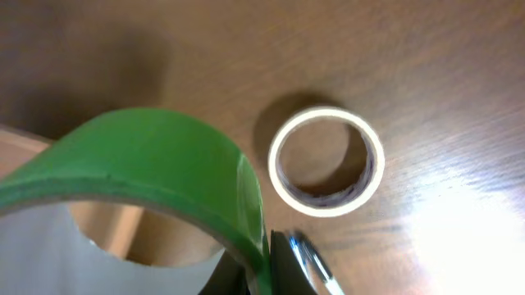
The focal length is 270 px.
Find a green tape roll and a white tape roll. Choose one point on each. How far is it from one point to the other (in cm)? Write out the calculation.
Green tape roll: pixel (144, 156), depth: about 6.8 cm
White tape roll: pixel (332, 205), depth: about 22.6 cm
Offset in the image plane: about 10.3 cm
Depth offset = 22.6 - 6.8 = 15.8 cm
Distance = sqrt(offset in the image plane^2 + depth offset^2) = sqrt(10.3^2 + 15.8^2) = 18.9 cm
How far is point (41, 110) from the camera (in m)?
0.261
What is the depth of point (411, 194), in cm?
23.5
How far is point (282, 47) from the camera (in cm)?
21.7
